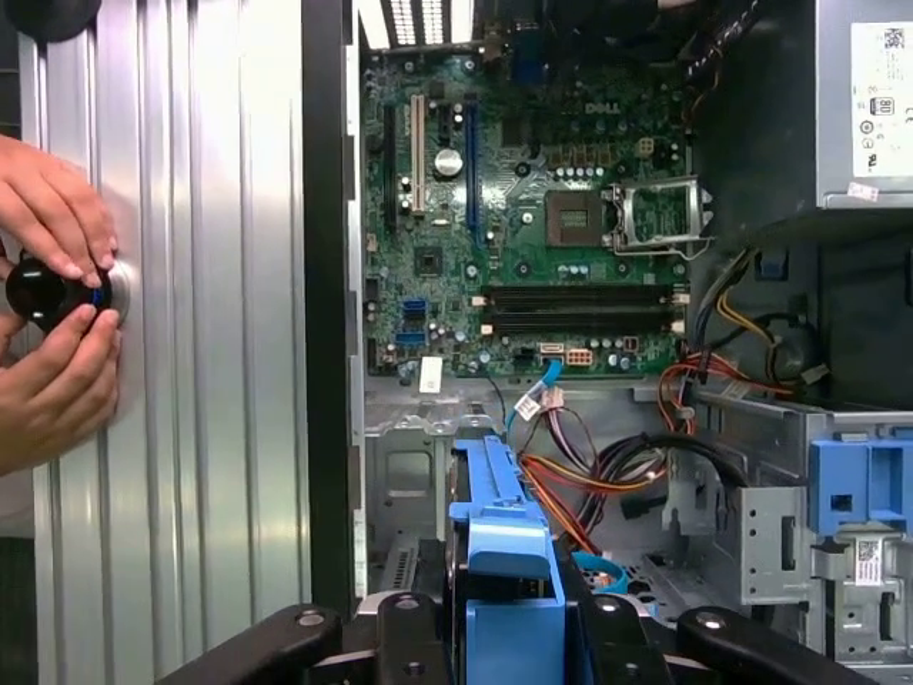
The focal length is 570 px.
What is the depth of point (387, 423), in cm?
30.2
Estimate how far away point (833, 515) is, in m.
0.277
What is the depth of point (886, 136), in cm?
28.5
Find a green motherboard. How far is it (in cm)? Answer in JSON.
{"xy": [495, 274], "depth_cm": 42.8}
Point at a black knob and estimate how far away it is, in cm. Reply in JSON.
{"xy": [43, 296], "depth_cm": 39.9}
